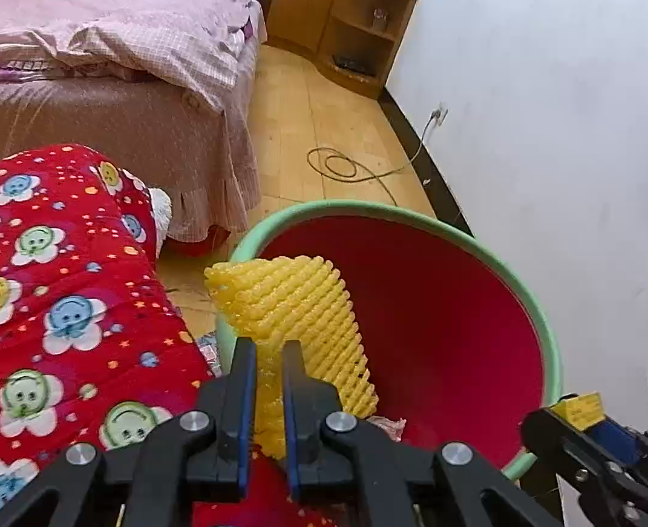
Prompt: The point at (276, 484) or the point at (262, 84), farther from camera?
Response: The point at (262, 84)

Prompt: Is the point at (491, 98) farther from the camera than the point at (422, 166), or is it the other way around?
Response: The point at (422, 166)

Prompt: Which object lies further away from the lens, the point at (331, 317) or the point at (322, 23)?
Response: The point at (322, 23)

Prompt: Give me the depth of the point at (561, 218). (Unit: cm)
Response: 87.3 cm

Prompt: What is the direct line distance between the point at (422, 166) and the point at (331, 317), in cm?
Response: 162.8 cm

